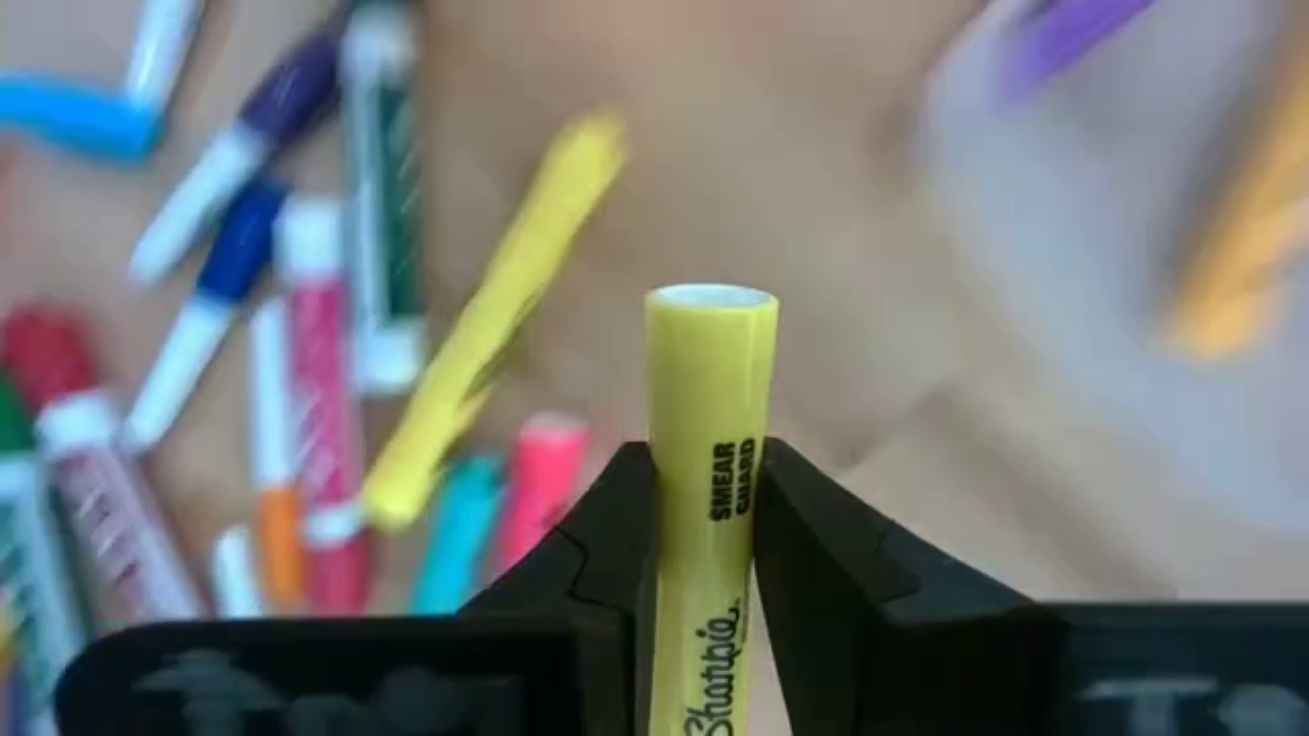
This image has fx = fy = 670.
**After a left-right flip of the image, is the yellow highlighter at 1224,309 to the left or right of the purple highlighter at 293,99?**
left

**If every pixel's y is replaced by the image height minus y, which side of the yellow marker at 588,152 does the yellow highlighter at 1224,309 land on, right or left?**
right

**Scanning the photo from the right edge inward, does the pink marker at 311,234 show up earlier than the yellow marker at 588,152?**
no

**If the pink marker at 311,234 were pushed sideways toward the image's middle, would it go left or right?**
right

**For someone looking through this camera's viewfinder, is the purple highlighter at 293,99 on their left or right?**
left

